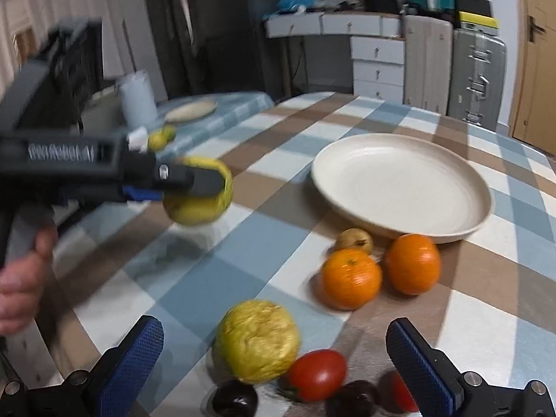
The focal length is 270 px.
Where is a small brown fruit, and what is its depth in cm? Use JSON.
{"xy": [354, 237], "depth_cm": 19.8}
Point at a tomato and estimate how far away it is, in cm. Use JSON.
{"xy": [317, 374], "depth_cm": 12.9}
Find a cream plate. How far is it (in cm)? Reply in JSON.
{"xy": [198, 109], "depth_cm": 88.6}
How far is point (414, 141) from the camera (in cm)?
31.0
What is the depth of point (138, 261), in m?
0.24
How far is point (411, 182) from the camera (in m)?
0.28
